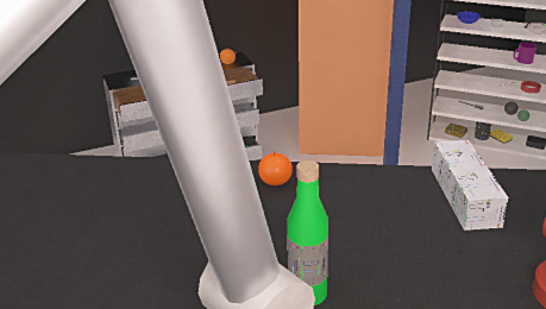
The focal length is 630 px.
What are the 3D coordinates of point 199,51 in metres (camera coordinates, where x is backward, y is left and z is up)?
(-0.538, 0.063, 0.088)

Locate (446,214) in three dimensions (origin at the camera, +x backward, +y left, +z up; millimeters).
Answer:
(-1146, -318, -110)

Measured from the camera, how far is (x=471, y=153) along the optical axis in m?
1.20

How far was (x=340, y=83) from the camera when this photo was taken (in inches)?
113.24

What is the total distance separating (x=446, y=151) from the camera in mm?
1209

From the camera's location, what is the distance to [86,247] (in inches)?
43.33

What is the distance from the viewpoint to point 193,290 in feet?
3.29

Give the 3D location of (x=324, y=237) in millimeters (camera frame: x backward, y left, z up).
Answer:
(-909, -74, -118)

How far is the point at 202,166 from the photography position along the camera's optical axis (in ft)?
1.98

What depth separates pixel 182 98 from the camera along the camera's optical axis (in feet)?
1.81

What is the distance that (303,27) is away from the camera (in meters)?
2.76

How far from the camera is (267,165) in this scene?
1.21m
